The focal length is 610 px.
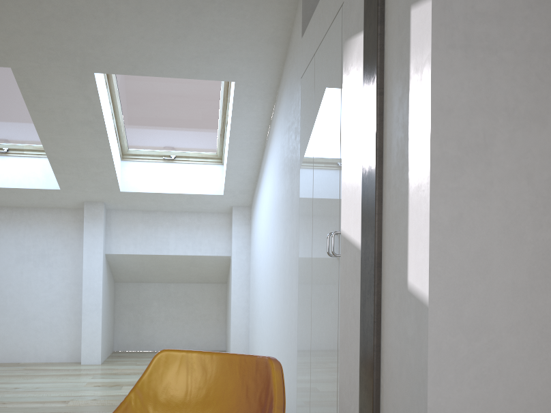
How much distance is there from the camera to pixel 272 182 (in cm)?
510

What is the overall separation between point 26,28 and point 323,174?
2467 millimetres

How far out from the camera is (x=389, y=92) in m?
1.61

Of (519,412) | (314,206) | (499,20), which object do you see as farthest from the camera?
(314,206)

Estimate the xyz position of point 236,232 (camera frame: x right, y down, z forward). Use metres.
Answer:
(-0.43, 0.29, 6.65)

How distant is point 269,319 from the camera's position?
507cm

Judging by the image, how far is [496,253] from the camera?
51.4 inches

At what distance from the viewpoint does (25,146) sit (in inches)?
244

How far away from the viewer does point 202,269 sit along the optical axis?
23.4 feet

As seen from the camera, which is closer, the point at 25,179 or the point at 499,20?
the point at 499,20

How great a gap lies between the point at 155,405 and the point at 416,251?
1291 mm

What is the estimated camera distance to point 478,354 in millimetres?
1278

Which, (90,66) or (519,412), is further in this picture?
(90,66)

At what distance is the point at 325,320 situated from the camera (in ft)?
9.72

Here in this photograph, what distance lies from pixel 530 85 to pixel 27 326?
6.20 m

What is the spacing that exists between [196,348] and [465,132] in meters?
6.58

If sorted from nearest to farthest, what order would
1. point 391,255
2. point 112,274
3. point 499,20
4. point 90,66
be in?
point 499,20
point 391,255
point 90,66
point 112,274

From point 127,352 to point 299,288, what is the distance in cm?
418

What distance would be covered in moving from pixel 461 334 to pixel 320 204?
6.38 feet

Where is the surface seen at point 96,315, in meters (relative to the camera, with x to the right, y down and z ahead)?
(-1.89, 1.16, 6.37)

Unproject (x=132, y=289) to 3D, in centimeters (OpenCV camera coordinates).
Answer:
(-175, 102, 743)

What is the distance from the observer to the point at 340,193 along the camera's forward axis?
2750 mm

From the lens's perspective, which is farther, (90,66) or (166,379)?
(90,66)
